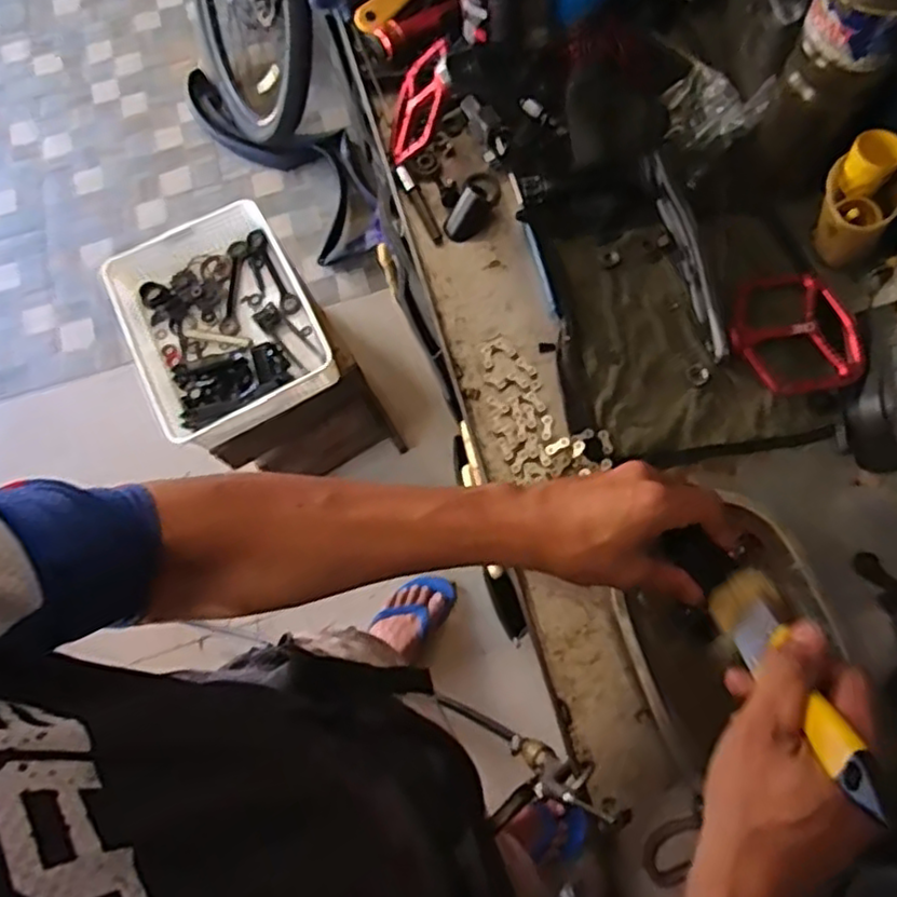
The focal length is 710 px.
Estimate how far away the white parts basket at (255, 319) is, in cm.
108.1
